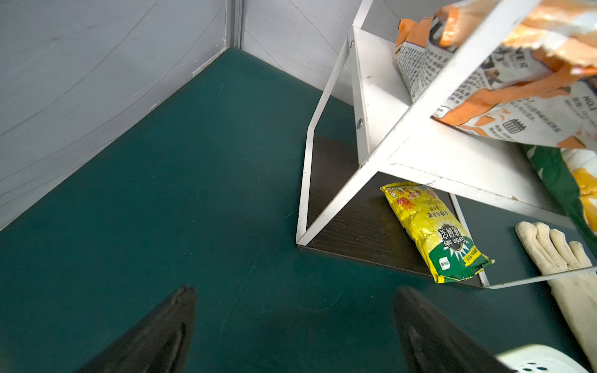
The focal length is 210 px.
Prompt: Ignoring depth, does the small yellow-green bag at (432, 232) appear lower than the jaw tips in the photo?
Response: No.

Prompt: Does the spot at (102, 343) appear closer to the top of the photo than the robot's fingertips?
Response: No.

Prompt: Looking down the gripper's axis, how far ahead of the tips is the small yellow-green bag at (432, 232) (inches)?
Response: About 6.3 in, forward only.

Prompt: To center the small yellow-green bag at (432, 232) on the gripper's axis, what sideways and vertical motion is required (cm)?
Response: Aligning the claw with the small yellow-green bag at (432, 232) in the end effector's frame takes 18.6 cm right and 9.7 cm down.

